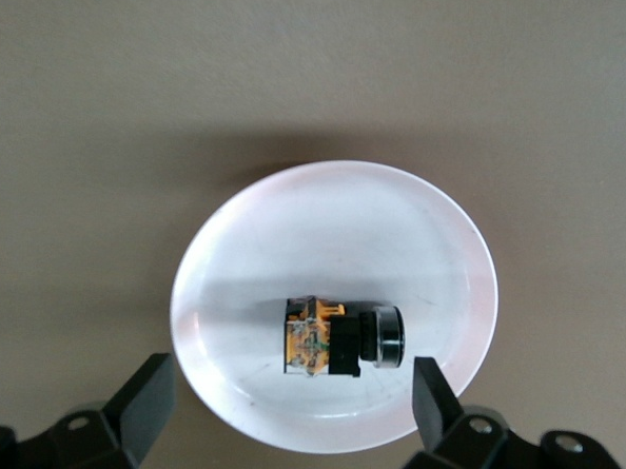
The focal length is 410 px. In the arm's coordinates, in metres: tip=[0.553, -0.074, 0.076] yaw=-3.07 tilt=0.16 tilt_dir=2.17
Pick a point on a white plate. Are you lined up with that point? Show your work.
White plate: at (336, 231)
Going straight down, the gripper lands at: (294, 301)
Offset right in the image ≈ 0.025 m
Offset up in the image ≈ 0.035 m
Image right, in the arm's axes = (cos(yaw), sin(yaw)) = (cos(-3.07), sin(-3.07)) = (-0.997, -0.072)
Image up, in the arm's axes = (-sin(yaw), cos(yaw)) = (0.072, -0.997)
Move = offset right × image right + offset up × image up = 0.025 × (-0.997, -0.072) + 0.035 × (0.072, -0.997) = (-0.022, -0.037) m
Goal = tip + move = (0.553, -0.074) + (-0.022, -0.037) = (0.531, -0.111) m
Length of the move = √((-0.022)² + (-0.037)²) = 0.043 m
Lined up (within 0.02 m)? 0.043 ≥ 0.02, so no
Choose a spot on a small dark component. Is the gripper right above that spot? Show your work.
Small dark component: at (329, 334)
Going straight down, the gripper lands at: (294, 301)
Offset right in the image ≈ 0.017 m
Offset up in the image ≈ -0.011 m
Image right, in the arm's axes = (cos(yaw), sin(yaw)) = (cos(-3.07), sin(-3.07)) = (-0.997, -0.072)
Image up, in the arm's axes = (-sin(yaw), cos(yaw)) = (0.072, -0.997)
Move = offset right × image right + offset up × image up = 0.017 × (-0.997, -0.072) + (-0.011) × (0.072, -0.997) = (-0.018, 0.010) m
Goal = tip + move = (0.553, -0.074) + (-0.018, 0.010) = (0.535, -0.064) m
Length of the move = √((-0.018)² + 0.010²) = 0.021 m
Lined up (within 0.02 m)? 0.021 ≥ 0.02, so no
